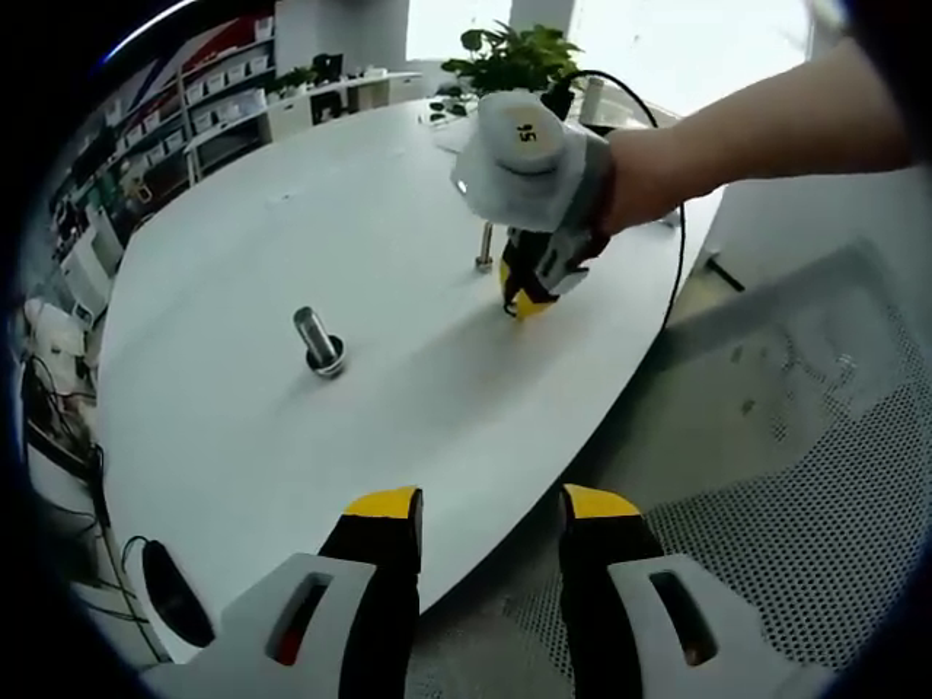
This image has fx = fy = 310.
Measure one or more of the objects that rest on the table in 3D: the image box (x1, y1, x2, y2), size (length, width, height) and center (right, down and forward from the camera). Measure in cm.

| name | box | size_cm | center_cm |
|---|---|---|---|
| silver metal bolt | [293, 306, 345, 379] | [3.4, 2.7, 6.8] | [-11.6, -0.2, 22.9] |

